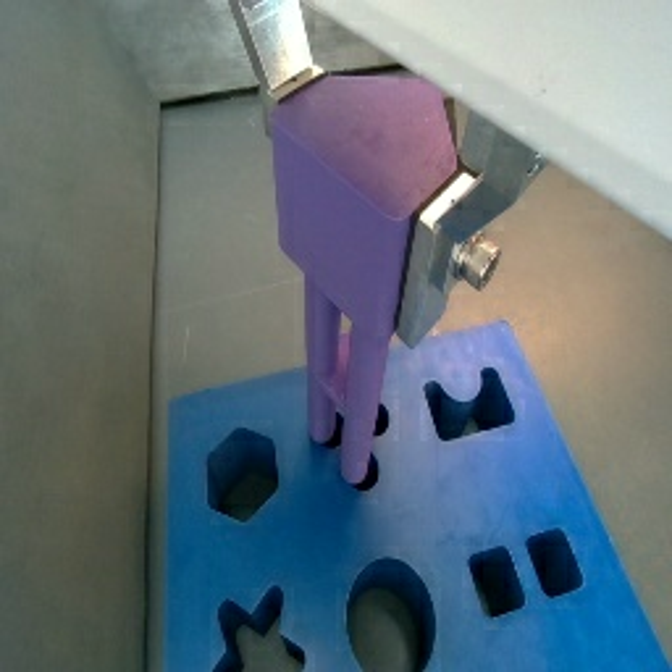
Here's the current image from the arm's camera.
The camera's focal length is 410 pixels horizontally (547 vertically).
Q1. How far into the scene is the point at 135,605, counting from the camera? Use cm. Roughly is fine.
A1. Roughly 24 cm from the viewpoint.

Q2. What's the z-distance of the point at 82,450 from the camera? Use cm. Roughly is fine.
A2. About 25 cm.

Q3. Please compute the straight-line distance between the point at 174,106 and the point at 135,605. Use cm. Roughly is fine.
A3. ~44 cm

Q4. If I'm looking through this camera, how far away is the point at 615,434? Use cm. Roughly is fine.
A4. Maybe 30 cm.

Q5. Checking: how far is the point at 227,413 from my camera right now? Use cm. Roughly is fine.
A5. Around 25 cm.

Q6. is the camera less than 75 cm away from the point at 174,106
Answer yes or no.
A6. yes

